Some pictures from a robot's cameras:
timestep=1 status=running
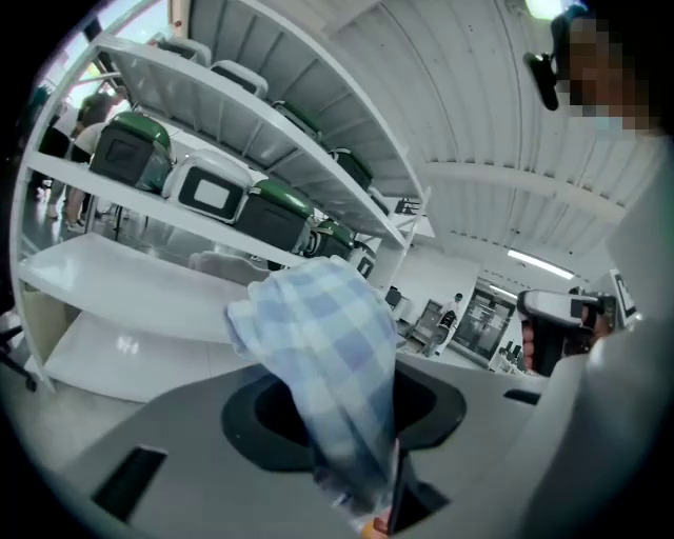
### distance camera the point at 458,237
3.06 meters

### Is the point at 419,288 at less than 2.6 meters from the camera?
No

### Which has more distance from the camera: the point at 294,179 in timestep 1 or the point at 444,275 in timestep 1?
The point at 444,275 in timestep 1

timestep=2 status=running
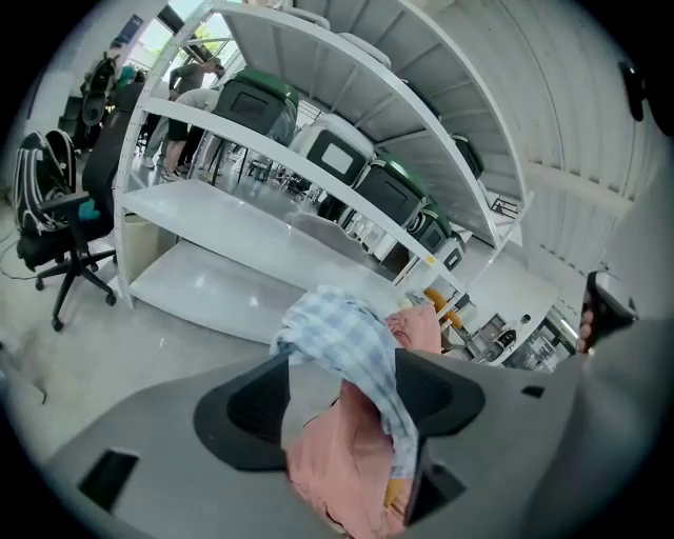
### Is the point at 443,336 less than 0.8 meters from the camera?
No

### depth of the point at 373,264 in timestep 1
1.24 meters

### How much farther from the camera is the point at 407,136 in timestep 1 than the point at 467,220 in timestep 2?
0.51 meters

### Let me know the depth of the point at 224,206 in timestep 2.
0.74 meters

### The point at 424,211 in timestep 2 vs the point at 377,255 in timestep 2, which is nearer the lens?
The point at 424,211 in timestep 2

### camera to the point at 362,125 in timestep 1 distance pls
0.71 meters

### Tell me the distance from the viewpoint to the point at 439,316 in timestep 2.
1.10 meters

